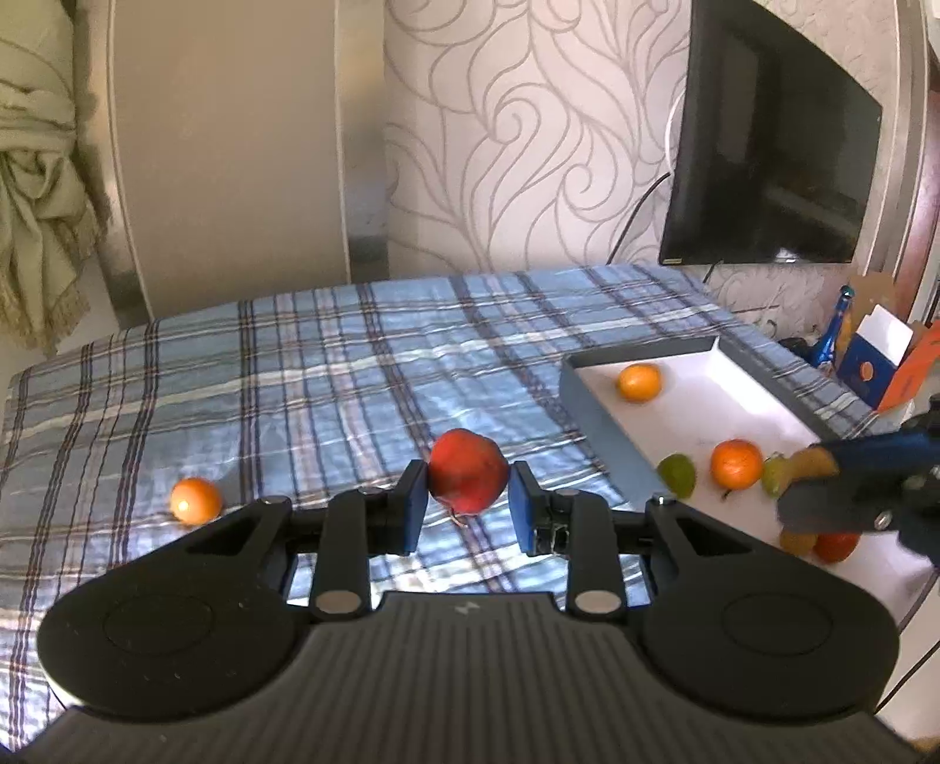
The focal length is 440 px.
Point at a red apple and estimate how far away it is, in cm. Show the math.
Pixel: (467, 477)
Edges: (433, 444), (498, 497)
Size in pixels = sqrt((498 - 433)^2 + (497 - 444)^2) = 84 px
Physical size: about 2.8 cm
Distance from the camera = focal length * physical size / size in pixels = 440 * 2.8 / 84 = 14.7 cm
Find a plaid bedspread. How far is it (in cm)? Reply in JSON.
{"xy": [363, 377], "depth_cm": 36.8}
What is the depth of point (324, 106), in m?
0.42
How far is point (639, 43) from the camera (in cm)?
53.0
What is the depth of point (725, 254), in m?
0.73
